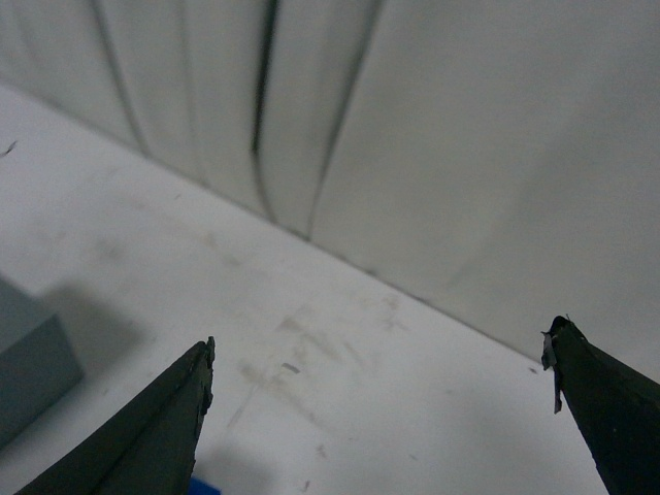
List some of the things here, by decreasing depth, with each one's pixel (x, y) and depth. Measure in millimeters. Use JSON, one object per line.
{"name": "white curtain", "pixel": [495, 165], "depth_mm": 272}
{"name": "gray box", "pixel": [38, 365], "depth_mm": 248}

